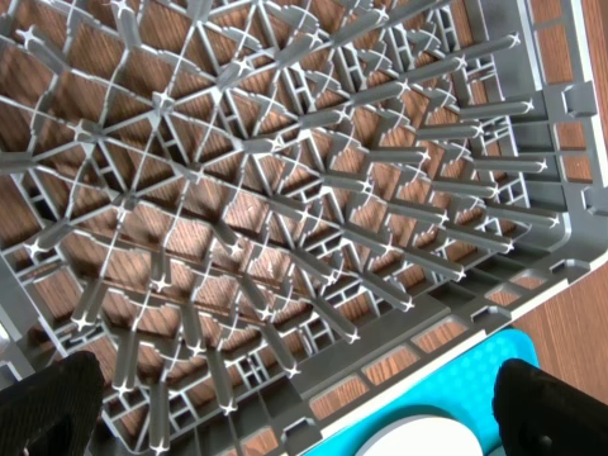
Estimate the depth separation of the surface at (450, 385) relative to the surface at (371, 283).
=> 3.6in
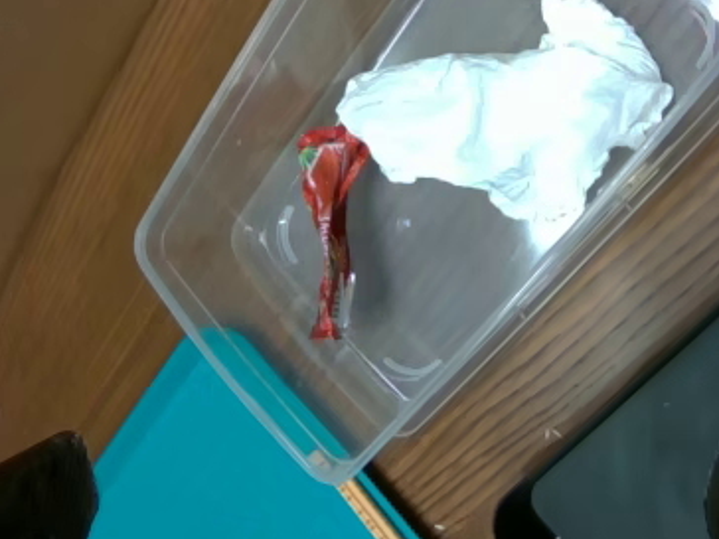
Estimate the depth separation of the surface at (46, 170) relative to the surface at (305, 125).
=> 5.2in
